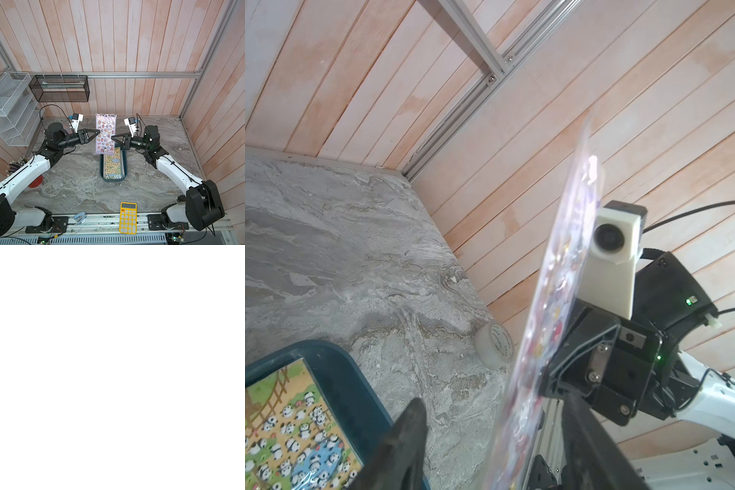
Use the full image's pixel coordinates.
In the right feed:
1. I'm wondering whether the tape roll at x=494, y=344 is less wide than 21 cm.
yes
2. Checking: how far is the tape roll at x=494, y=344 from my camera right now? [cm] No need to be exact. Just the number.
61
